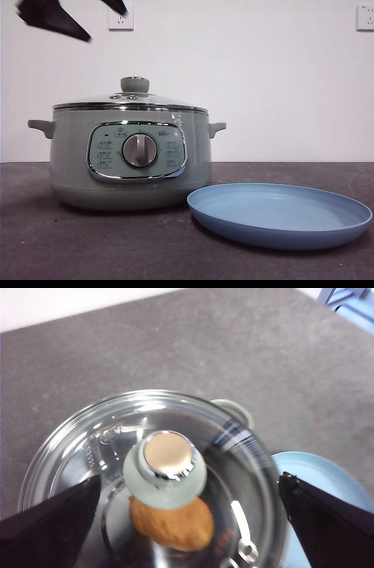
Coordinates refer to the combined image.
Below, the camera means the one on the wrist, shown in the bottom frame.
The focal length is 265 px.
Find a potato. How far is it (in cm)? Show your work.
Position in the image: (172, 524)
Edge pixels: (132, 522), (213, 525)
Size in the image = sqrt((213 - 132)**2 + (525 - 522)**2) = 81 px
Actual size ~ 8.8 cm
Distance = focal length * actual size / size in the image = 265 * 8.8 / 81 = 28.8 cm
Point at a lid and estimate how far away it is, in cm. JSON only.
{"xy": [87, 445], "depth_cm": 28.4}
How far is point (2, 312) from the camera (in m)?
0.523
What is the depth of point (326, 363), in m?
0.649
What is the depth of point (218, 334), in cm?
65.6
